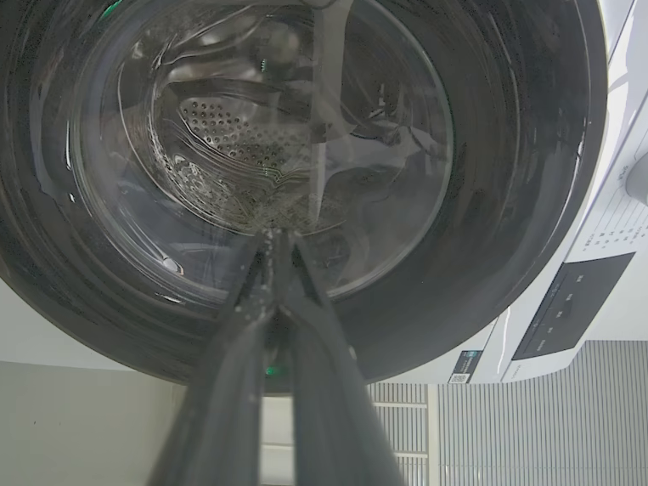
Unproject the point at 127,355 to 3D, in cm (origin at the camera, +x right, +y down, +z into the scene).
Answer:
(-20.2, 11.6, 41.9)

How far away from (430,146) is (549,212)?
0.107 m

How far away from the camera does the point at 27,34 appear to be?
0.260 metres

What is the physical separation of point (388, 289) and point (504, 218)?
122mm

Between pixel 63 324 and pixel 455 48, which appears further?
pixel 63 324

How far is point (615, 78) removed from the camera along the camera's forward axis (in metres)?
0.327

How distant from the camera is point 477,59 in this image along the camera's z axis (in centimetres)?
28.4

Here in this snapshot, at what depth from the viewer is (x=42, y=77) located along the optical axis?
28.3cm

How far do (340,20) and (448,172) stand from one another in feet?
0.475

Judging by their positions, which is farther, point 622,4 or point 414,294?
point 414,294

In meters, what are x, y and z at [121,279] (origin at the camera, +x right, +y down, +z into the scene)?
(-0.199, 0.037, 0.397)

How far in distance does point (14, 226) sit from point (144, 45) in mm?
195

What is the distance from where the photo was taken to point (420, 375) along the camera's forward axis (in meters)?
0.528

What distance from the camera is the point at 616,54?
0.315 metres

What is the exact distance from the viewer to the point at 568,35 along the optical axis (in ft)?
0.857

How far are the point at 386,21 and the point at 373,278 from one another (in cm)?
22.9

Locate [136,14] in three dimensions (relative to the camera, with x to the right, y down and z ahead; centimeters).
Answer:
(-13.4, -16.4, 27.6)

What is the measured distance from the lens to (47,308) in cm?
38.4

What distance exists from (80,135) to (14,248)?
0.122 m

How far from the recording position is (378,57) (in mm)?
303
